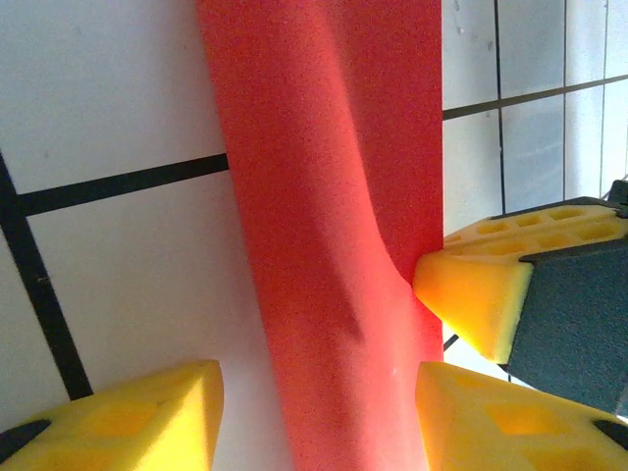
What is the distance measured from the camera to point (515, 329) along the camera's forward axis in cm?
11.1

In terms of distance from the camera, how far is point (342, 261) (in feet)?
0.368

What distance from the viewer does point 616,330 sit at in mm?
103

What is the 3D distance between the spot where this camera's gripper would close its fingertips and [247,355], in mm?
21

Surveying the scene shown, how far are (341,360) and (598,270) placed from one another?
7.4 centimetres

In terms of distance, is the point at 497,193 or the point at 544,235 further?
the point at 497,193

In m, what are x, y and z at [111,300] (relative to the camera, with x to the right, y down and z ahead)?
(-0.041, 0.013, 0.080)

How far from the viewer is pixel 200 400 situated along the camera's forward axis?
7.8 cm

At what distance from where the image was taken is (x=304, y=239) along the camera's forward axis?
4.12 inches

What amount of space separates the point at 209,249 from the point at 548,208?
122 mm

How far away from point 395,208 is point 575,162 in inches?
9.08

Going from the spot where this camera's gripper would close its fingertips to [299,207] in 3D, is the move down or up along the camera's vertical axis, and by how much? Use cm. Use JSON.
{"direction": "up", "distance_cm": 4.2}

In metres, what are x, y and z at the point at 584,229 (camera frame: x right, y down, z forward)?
(0.083, -0.003, 0.118)

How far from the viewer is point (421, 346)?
0.507 ft

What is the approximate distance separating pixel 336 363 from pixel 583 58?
0.950 ft

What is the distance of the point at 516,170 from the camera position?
210mm

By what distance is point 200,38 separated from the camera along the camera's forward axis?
0.284 ft

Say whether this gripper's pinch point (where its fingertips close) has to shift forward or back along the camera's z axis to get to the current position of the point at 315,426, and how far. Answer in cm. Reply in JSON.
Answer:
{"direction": "forward", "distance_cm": 2.7}

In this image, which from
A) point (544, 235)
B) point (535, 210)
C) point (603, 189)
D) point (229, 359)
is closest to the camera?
point (229, 359)

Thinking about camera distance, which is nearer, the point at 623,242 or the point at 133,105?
the point at 133,105

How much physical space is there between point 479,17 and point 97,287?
0.597ft

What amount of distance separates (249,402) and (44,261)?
0.205ft

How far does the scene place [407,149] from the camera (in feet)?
0.410

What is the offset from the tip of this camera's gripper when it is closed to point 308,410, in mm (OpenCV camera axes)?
(-3, 19, 24)

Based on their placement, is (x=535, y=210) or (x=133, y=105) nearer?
(x=133, y=105)

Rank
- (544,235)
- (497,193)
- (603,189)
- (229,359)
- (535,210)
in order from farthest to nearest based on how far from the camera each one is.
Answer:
(603,189)
(497,193)
(535,210)
(544,235)
(229,359)

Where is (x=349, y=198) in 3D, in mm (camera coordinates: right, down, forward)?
(11, -11, 111)
